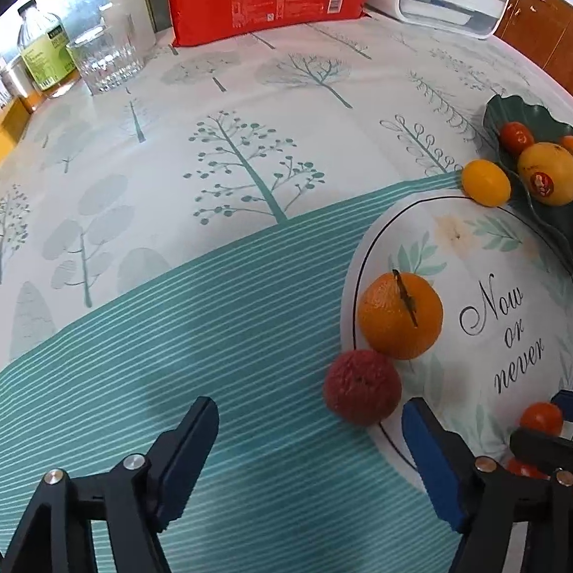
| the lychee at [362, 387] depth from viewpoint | 0.118 metres. |
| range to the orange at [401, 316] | 0.121 metres. |
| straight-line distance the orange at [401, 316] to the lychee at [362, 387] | 0.033 metres. |
